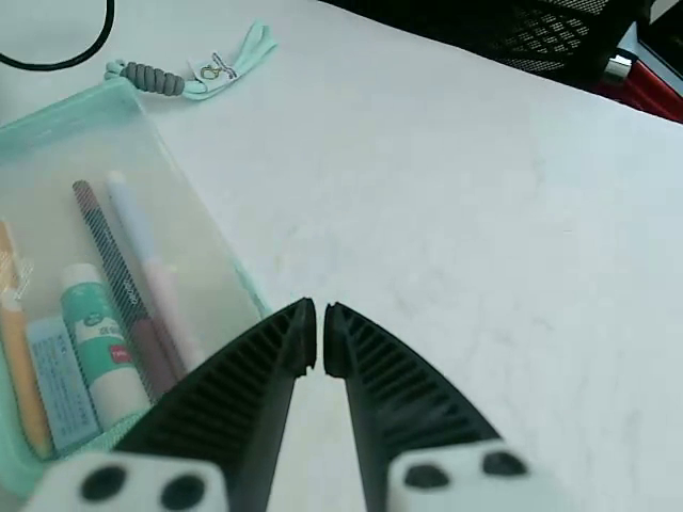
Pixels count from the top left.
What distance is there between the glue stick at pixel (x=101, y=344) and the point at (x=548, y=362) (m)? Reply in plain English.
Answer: Taking depth into account, the glue stick at pixel (x=101, y=344) and the point at (x=548, y=362) are 0.241 m apart.
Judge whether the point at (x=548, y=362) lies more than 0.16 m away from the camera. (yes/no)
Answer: Yes.
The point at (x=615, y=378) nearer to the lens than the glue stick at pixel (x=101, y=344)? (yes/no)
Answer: No.
